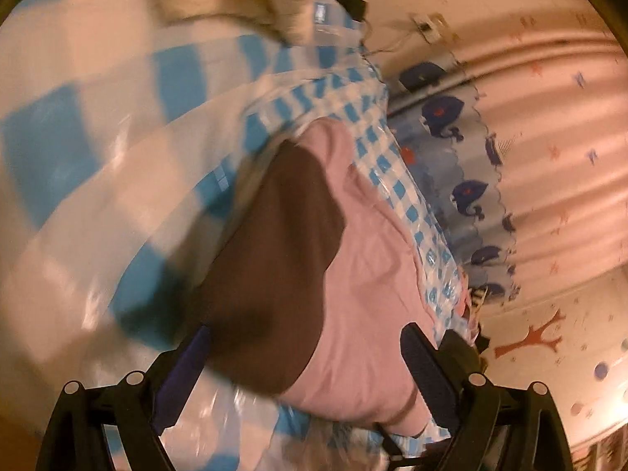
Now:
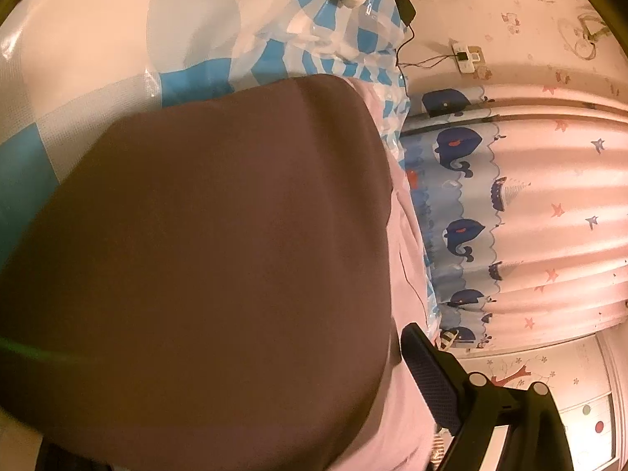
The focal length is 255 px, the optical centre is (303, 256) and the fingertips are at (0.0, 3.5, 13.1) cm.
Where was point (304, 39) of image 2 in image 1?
[271, 95]
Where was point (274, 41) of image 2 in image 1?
[251, 115]
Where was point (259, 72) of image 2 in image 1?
[249, 148]
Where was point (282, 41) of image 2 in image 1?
[256, 111]
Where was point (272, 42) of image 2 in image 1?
[250, 118]
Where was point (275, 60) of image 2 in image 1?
[257, 130]
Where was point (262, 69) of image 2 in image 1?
[250, 144]
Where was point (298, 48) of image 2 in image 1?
[270, 102]
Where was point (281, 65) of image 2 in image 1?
[261, 130]
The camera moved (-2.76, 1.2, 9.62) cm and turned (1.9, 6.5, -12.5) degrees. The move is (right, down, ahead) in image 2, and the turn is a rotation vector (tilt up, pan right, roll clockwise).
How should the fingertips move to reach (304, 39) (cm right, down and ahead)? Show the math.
Same point in image 1: (271, 95)
Lens distortion: too large to triangulate
Depth: about 18.7 cm
Right of the camera: about 0.0 cm
Down from the camera: about -21.9 cm
From the fingertips = (right, down, depth) - fingertips = (0.0, -21.9, 18.7) - (0.0, 3.5, 13.1) = (0.0, -25.4, 5.6) cm
Would the fingertips close on that exact spot? no
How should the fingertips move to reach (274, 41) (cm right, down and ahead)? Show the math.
Same point in image 1: (251, 115)
Lens distortion: too large to triangulate
Depth: about 14.4 cm
Right of the camera: about -2.2 cm
Down from the camera: about -16.7 cm
From the fingertips = (right, down, depth) - fingertips = (-2.2, -16.7, 14.4) - (0.0, 3.5, 13.1) = (-2.2, -20.2, 1.3) cm
Would the fingertips close on that exact spot? no
